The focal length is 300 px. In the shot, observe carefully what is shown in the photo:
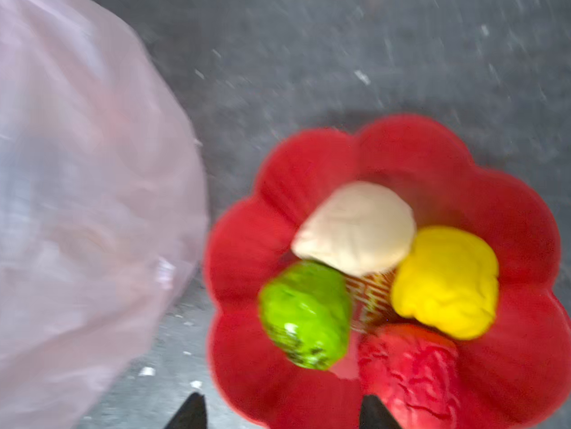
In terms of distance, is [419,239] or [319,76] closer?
[419,239]

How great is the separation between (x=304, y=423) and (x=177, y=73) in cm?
33.2

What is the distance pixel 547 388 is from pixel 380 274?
4.84 inches

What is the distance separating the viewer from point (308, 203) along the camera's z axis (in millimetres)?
266

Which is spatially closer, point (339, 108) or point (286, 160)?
point (286, 160)

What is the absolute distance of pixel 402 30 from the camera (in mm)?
289

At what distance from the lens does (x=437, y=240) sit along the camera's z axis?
20.3 cm

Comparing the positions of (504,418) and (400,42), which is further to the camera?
(400,42)

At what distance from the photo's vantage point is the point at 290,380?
0.801 ft

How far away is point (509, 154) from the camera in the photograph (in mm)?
254

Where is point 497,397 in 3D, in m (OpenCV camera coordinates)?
(0.144, 0.116, 0.196)

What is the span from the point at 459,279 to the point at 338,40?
23.0 centimetres

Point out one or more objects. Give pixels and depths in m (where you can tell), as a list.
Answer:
- green ball (305, 315): 0.195 m
- red flower plate (292, 175): 0.252 m
- pink plastic bag (25, 246)

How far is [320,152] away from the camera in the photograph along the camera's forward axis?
24.4 cm

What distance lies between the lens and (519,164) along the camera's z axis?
0.824 ft

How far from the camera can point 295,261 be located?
27.1 cm

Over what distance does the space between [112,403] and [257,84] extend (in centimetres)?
32.6

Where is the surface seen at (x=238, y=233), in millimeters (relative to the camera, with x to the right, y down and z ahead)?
(-39, 15, 248)
